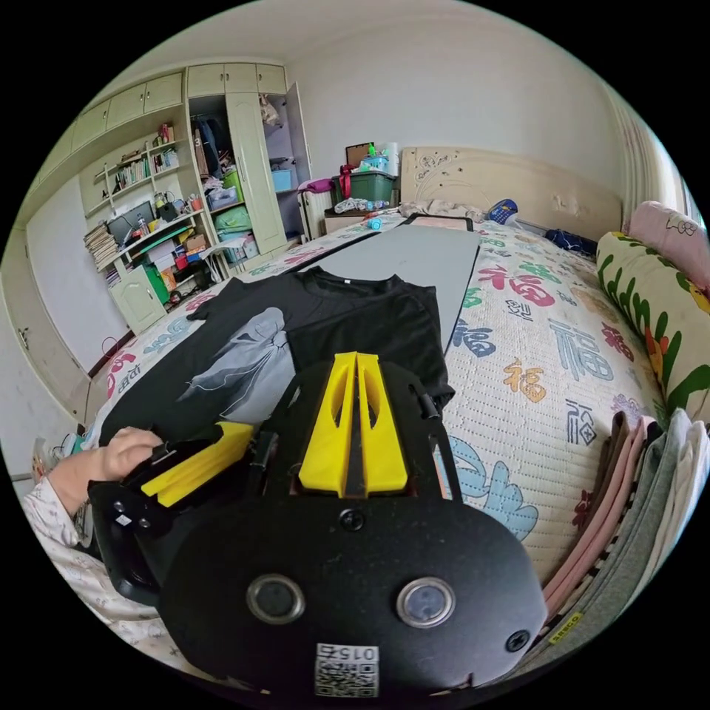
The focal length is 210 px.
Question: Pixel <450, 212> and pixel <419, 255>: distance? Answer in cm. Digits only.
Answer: 164.2

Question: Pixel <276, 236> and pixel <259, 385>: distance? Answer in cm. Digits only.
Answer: 386.9

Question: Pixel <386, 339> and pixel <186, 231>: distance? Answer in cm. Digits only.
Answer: 382.3

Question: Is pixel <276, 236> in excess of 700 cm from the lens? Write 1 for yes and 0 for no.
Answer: 0

